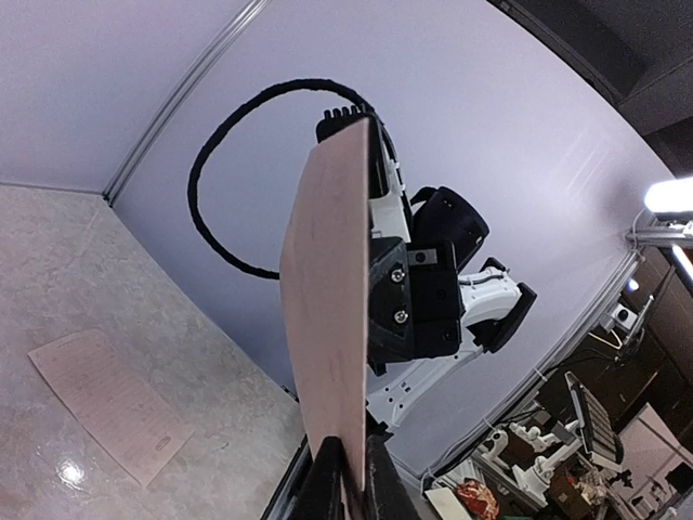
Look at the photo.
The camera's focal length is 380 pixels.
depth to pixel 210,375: 60 cm.
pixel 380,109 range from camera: 75 cm.
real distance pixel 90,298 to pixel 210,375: 24 cm.
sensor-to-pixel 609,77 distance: 241 cm.
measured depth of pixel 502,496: 108 cm.
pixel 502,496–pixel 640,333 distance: 84 cm.
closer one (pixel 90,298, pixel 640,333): Pixel 90,298.
